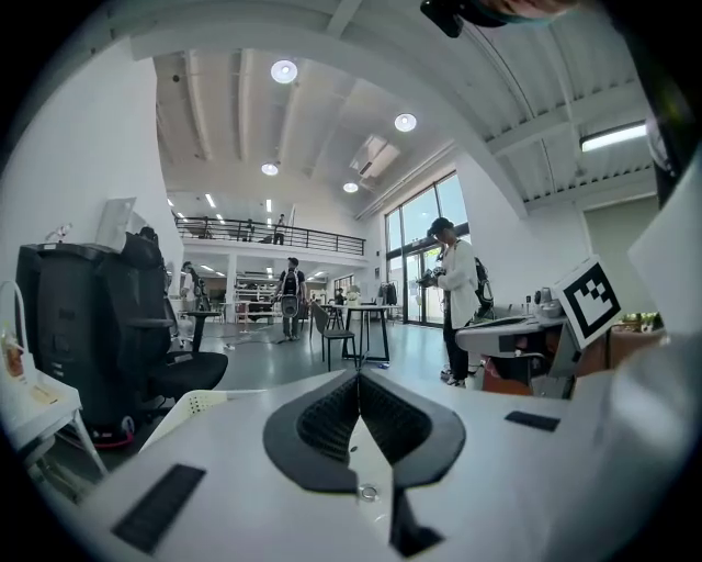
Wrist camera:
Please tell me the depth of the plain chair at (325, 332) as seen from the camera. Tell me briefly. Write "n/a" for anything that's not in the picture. Roughly 1.90 metres from the viewpoint.
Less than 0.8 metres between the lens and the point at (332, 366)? No
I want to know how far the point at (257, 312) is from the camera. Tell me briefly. Approximately 5.28 metres.
